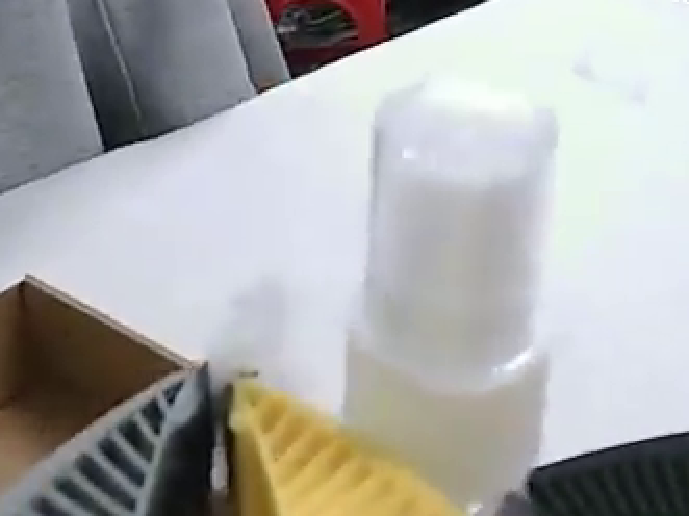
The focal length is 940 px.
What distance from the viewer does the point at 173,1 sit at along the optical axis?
0.59 m

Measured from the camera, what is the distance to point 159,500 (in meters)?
0.10

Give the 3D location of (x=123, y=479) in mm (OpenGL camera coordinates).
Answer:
(-24, -24, -101)

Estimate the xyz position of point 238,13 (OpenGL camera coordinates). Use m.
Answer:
(-0.073, 0.168, -0.634)

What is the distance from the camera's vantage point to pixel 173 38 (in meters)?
0.60

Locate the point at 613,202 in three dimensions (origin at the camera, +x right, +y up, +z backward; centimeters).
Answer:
(14.0, 2.9, -50.1)

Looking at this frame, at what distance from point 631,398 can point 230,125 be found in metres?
0.30

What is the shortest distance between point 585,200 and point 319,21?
5.304 feet

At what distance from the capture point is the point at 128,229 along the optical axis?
1.664ft

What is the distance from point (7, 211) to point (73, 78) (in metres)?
0.10

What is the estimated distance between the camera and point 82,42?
56.8 centimetres

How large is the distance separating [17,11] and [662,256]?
377 mm

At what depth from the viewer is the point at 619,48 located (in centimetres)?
64.0

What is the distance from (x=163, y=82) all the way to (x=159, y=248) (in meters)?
0.16

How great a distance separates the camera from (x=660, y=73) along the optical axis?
60.6 centimetres

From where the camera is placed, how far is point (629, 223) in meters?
0.49

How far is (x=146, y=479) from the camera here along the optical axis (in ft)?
0.34

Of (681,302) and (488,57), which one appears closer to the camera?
(681,302)

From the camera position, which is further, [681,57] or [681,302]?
[681,57]

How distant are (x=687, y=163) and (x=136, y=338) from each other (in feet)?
1.04

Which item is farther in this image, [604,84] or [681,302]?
[604,84]
